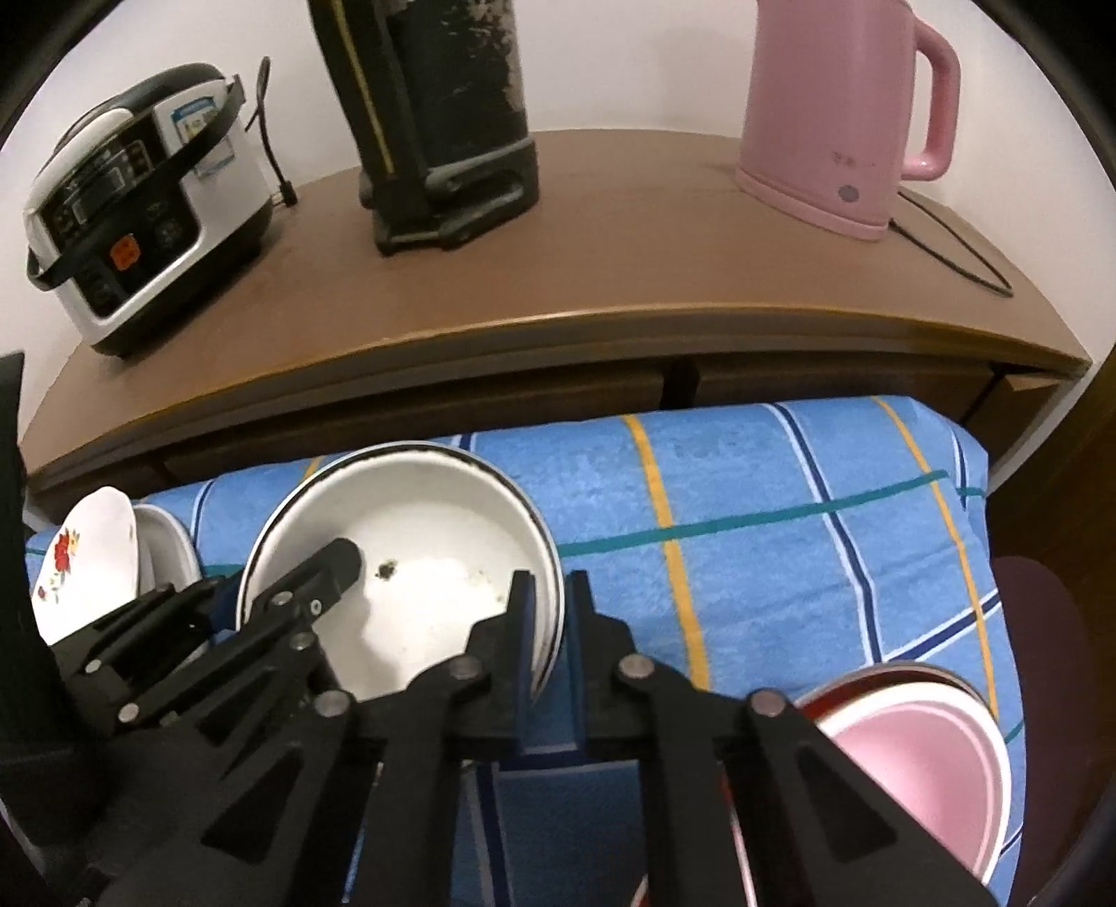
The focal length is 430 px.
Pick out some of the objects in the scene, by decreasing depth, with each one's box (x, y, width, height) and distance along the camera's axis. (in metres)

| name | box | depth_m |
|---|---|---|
| white plate | [237, 442, 327, 258] | 0.156 |
| blue plaid tablecloth | [148, 397, 877, 510] | 0.151 |

